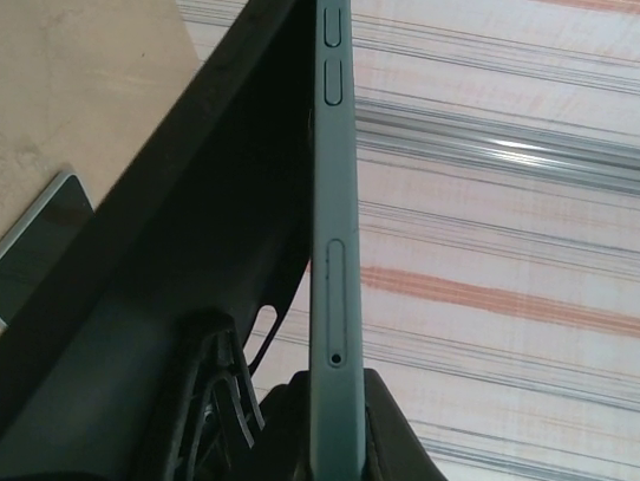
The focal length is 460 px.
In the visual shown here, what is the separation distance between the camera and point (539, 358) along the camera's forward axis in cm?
67.2

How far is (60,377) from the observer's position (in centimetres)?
6.0

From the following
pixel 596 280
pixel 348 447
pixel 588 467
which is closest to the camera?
pixel 348 447

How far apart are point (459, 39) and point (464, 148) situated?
0.214 meters

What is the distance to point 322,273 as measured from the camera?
0.073 meters

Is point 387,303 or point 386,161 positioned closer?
point 387,303

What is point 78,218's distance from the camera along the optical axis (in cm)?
48.0

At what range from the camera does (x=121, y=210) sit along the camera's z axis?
68mm

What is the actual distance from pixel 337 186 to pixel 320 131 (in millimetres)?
12

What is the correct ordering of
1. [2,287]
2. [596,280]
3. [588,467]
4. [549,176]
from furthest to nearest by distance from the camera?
[549,176] > [596,280] > [588,467] > [2,287]

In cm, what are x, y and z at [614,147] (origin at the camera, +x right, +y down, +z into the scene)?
(46.8, -14.8, 71.5)

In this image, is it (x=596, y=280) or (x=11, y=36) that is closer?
(x=11, y=36)

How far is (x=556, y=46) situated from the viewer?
1.819 ft

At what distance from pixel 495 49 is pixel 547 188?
0.908ft

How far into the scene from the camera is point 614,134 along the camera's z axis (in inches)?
26.94

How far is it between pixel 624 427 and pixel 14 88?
83.2 centimetres

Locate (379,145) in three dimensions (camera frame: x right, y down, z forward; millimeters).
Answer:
(101, -159, 773)

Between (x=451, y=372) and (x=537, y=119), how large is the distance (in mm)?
403

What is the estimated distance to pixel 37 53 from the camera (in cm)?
39.5

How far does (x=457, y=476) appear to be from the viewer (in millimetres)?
627

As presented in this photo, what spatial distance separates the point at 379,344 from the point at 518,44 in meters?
0.445

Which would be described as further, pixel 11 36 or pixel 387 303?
pixel 387 303

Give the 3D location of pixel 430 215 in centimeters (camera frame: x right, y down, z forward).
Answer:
(17.8, -4.0, 73.7)
